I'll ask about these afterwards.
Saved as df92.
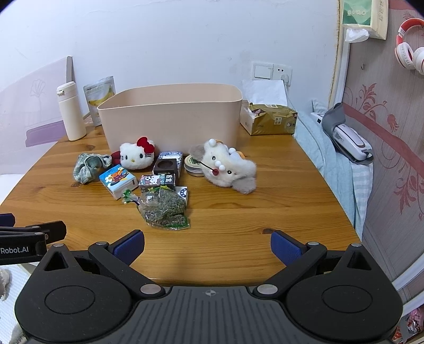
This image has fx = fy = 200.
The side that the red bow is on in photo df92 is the left.
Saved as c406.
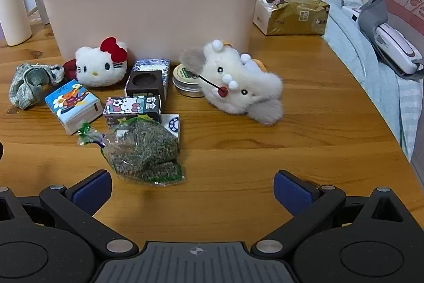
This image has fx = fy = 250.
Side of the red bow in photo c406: left.
